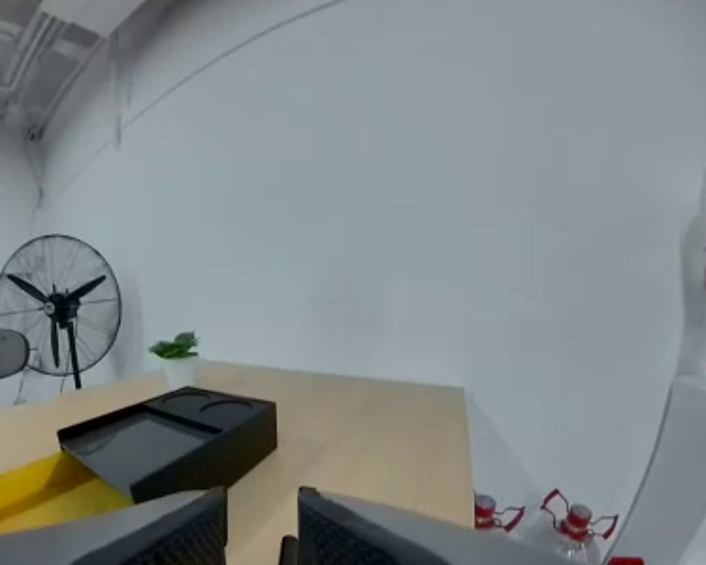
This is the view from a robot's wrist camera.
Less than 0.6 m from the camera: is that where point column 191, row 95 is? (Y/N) N.
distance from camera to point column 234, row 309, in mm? About 963 mm.
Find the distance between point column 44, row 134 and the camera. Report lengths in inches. About 66.4 in.
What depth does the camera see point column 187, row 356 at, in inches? About 23.7 in.
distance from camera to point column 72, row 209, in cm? About 143.1 cm.
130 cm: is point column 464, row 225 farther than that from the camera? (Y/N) N.
